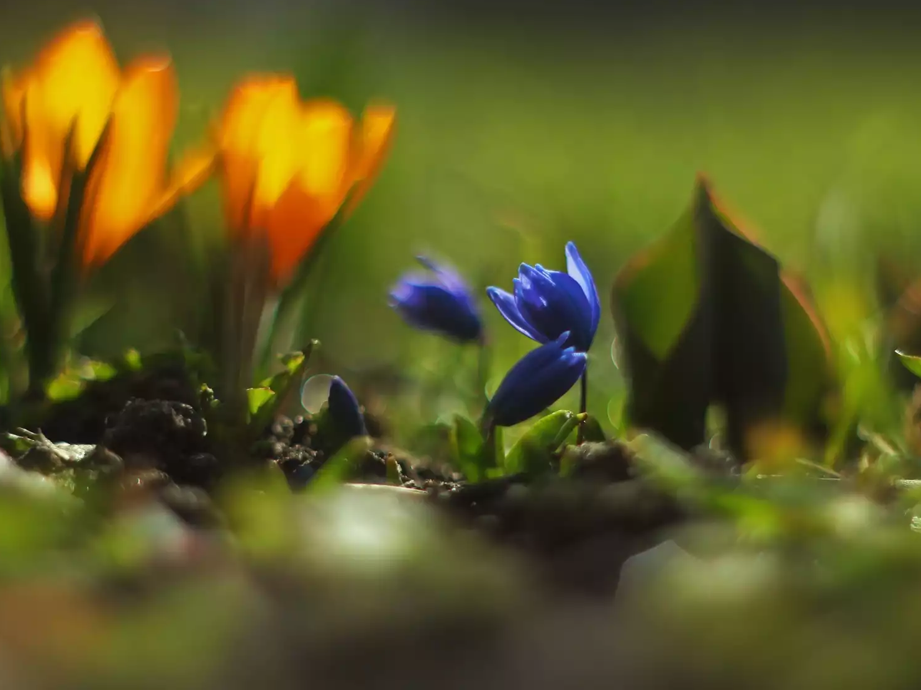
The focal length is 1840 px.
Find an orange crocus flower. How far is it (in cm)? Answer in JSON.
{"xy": [87, 109], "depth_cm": 36.7}
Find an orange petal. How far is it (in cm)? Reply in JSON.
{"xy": [132, 159], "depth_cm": 36.9}
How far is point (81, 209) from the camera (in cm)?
36.2
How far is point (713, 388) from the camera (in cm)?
36.6
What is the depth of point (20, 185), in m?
0.36
